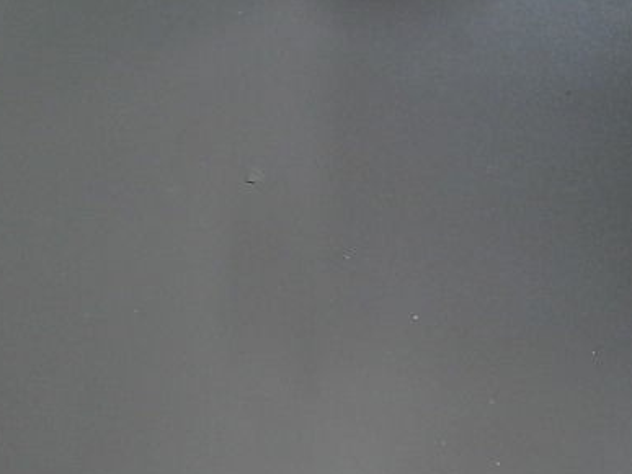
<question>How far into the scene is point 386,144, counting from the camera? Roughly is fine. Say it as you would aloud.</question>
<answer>Thirty centimetres.</answer>
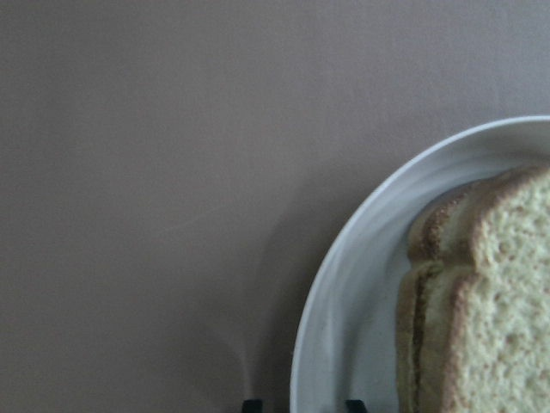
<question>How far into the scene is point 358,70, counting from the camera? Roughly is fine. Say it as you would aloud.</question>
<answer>Seventeen centimetres.</answer>
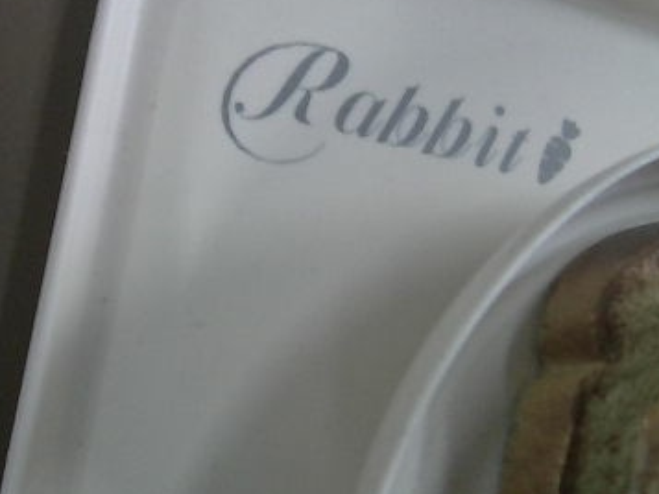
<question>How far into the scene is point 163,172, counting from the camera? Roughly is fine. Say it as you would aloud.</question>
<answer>Seventeen centimetres.</answer>
